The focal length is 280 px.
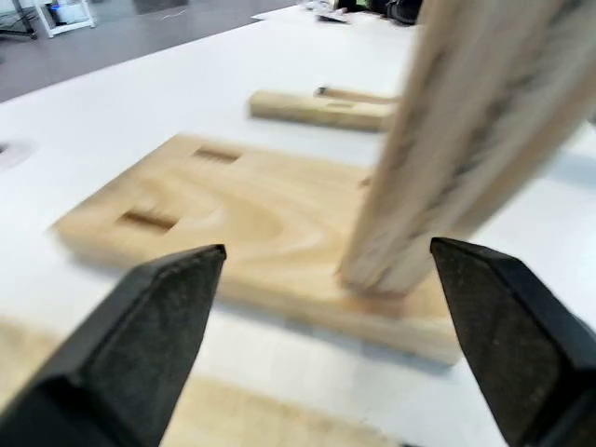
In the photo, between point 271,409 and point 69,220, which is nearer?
point 271,409

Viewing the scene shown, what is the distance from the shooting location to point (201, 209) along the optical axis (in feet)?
0.631

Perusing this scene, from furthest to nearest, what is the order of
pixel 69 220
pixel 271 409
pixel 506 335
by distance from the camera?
pixel 69 220 > pixel 271 409 > pixel 506 335

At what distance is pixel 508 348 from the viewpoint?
0.060m

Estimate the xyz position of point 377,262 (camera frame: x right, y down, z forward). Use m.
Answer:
(0.031, 0.012, 0.134)

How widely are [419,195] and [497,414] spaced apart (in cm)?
6.5

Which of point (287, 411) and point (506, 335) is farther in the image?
point (287, 411)

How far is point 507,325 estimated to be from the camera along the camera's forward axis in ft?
0.199

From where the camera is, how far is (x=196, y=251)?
8.4 cm

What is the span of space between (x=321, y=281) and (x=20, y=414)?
0.416 ft

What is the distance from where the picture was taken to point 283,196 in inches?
8.12

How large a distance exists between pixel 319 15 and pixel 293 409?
103.2 centimetres

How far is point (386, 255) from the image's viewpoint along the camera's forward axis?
12.9 cm

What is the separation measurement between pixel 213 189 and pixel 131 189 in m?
0.058

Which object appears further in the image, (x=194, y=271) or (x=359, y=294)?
(x=359, y=294)

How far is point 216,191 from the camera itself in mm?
207

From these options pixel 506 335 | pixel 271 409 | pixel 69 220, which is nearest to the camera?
pixel 506 335

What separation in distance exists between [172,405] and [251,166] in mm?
193

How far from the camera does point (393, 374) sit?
5.85 inches

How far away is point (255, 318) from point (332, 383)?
5.6cm

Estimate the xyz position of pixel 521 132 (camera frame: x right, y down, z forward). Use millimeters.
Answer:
(56, -28, 76)

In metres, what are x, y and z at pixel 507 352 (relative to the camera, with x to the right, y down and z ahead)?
(0.042, 0.025, 0.061)

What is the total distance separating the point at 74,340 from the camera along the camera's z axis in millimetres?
50
